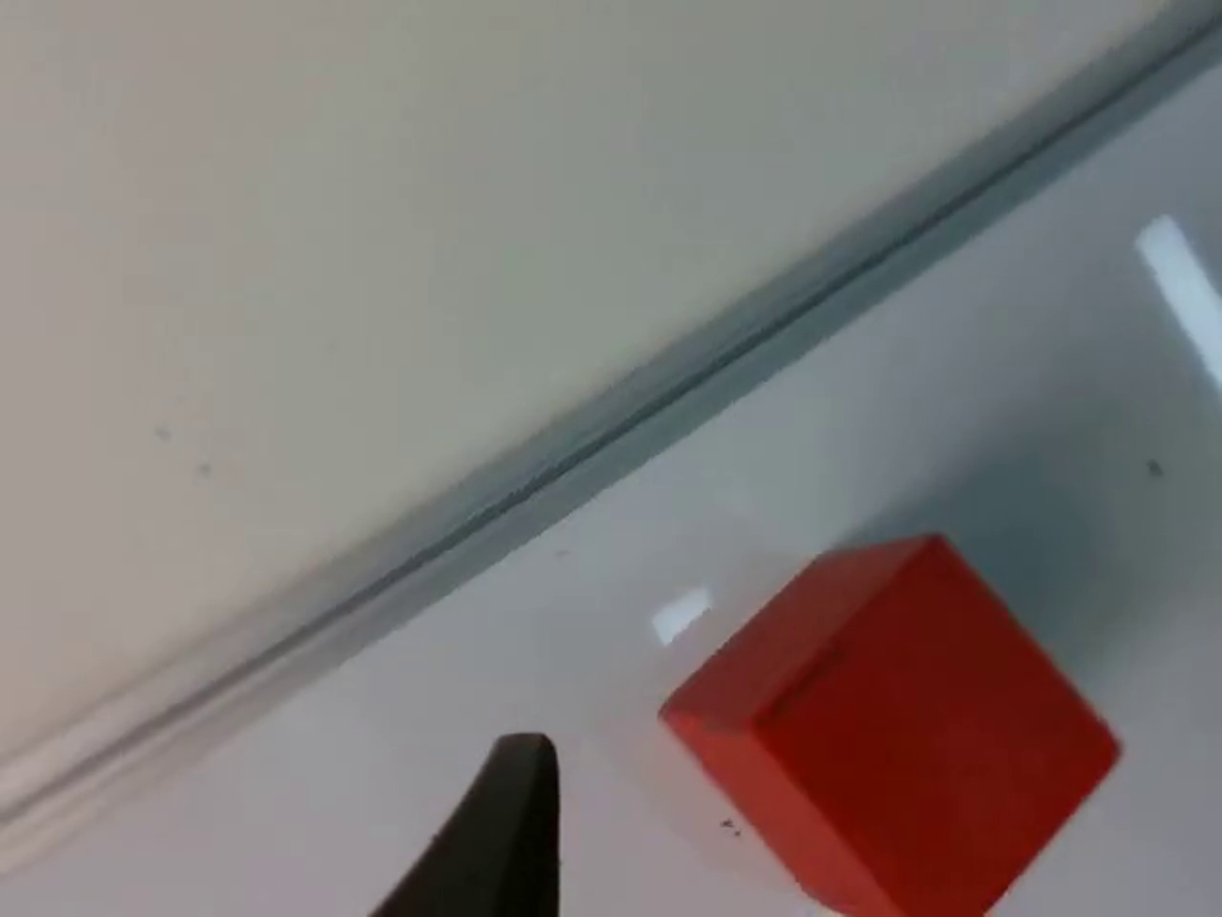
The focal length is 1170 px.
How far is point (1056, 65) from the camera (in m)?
0.30
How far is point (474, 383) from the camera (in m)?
0.25
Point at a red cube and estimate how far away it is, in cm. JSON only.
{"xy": [884, 725], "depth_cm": 19.5}
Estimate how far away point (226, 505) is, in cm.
22.9
